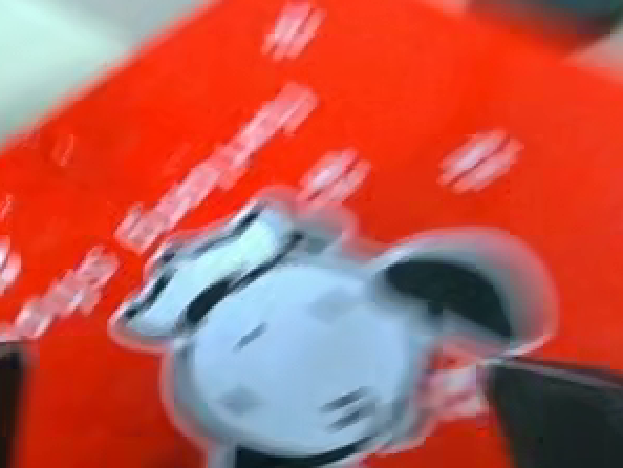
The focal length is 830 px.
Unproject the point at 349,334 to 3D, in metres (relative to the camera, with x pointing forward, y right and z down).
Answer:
(0.146, 0.006, 0.018)

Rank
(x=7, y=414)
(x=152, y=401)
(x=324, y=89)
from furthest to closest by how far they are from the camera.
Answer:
(x=324, y=89) → (x=152, y=401) → (x=7, y=414)

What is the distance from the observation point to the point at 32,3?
0.355m

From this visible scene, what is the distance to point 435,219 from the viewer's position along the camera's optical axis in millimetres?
170

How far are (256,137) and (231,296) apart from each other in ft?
0.143

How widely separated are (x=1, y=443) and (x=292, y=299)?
72 mm

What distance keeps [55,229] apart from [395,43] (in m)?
0.100

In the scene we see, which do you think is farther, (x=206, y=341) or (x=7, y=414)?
(x=206, y=341)

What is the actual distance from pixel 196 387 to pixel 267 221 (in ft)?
0.138

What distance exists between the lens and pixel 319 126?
18.5 cm

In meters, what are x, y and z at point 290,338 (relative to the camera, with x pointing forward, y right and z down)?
(0.144, -0.004, 0.018)

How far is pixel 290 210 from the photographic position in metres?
0.170

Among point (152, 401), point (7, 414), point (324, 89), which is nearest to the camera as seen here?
point (7, 414)

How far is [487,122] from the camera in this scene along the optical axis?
19.1cm

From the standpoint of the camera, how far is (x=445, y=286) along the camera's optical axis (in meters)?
0.158

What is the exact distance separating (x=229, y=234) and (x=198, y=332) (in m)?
0.026

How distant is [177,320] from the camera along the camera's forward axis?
14.7 centimetres

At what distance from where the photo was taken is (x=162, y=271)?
15.5cm

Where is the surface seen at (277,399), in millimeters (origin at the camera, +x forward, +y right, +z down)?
(136, -6, 27)

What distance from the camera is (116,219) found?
162mm

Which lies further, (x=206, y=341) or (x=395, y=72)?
(x=395, y=72)

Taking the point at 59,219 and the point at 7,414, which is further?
the point at 59,219

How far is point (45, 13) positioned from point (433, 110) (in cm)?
22.1
